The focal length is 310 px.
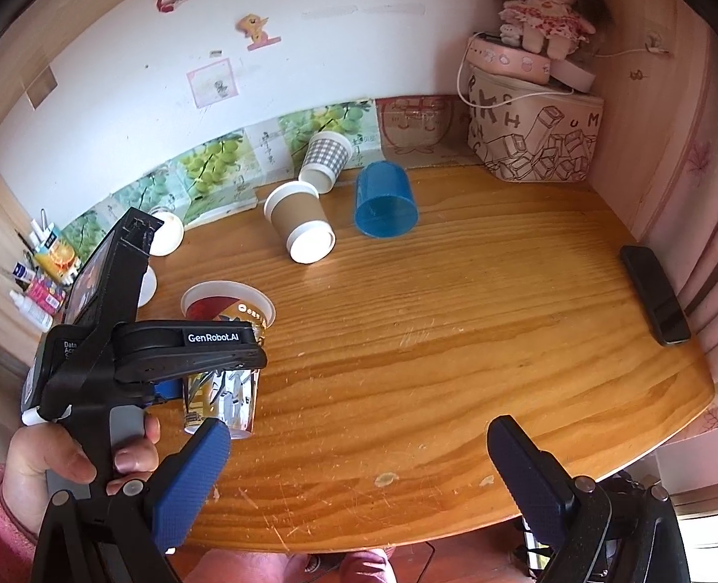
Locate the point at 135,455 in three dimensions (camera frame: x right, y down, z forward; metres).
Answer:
(-0.113, 0.077, 0.107)

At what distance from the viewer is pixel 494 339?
27.2 cm

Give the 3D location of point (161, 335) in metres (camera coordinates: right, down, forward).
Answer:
(-0.093, 0.018, 0.122)

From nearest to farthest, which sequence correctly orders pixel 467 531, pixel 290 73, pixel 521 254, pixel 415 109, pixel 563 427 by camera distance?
pixel 467 531 < pixel 563 427 < pixel 521 254 < pixel 290 73 < pixel 415 109

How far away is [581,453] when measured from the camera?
0.191m

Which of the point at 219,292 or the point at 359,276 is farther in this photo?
the point at 359,276

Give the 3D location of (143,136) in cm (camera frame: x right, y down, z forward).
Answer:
(-37.2, -28.6, 39.4)

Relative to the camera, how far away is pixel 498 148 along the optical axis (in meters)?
0.394

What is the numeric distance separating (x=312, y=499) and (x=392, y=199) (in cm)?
35.0

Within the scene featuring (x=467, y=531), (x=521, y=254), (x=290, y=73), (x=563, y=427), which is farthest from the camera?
(x=290, y=73)

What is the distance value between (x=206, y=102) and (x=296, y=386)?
0.455 meters

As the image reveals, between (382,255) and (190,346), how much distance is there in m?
0.254

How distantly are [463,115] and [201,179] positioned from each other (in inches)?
18.96

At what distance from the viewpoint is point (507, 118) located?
343 mm

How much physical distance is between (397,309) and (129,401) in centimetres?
24.7

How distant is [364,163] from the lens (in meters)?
0.481

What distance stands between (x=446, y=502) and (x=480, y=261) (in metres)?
0.250

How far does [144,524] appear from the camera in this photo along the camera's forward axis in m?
0.044

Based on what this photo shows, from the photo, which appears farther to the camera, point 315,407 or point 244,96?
point 244,96

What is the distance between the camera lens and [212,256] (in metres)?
0.406

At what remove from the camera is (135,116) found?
358 mm

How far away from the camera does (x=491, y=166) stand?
0.431 metres

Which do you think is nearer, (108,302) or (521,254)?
(108,302)
